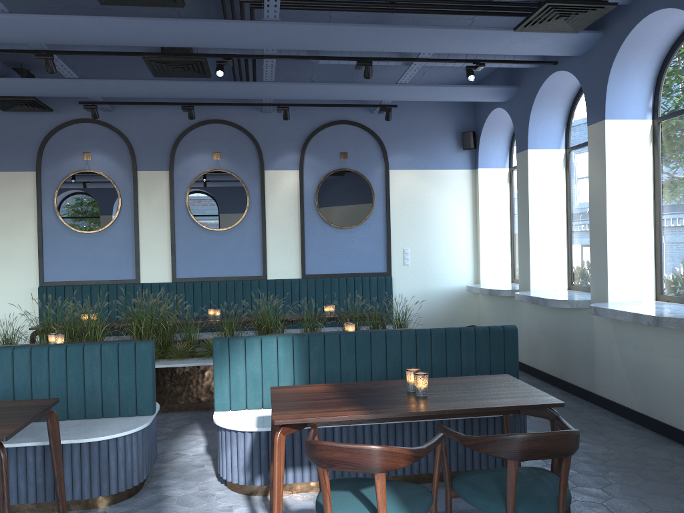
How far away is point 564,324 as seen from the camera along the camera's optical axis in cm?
625

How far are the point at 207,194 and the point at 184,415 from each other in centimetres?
351

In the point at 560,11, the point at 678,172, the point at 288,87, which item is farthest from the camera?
the point at 288,87

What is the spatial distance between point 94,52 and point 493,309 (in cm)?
577

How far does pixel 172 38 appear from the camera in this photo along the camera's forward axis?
508 cm

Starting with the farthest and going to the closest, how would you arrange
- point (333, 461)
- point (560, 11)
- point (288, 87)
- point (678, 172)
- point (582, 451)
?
point (288, 87), point (678, 172), point (560, 11), point (582, 451), point (333, 461)

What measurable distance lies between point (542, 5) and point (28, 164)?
662 cm

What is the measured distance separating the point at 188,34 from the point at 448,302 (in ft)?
17.4

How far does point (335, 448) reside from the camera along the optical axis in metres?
2.29

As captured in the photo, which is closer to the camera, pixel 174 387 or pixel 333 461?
pixel 333 461

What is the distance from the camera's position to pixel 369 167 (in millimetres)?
8504

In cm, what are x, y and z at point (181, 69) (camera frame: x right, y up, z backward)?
(-167, 195, -616)

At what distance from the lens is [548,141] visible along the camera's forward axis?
704 centimetres

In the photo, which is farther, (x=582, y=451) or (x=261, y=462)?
(x=582, y=451)

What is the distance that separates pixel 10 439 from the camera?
11.6 feet

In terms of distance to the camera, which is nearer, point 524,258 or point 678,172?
point 678,172

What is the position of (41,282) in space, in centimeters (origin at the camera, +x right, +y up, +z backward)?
(-400, -35, -789)

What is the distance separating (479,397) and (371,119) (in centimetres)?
608

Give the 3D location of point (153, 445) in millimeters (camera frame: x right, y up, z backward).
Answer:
(-1308, -1312, -4105)

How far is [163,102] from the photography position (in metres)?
7.59

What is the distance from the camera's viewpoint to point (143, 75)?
307 inches

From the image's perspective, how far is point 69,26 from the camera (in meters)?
4.84

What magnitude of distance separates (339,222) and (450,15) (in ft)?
10.8
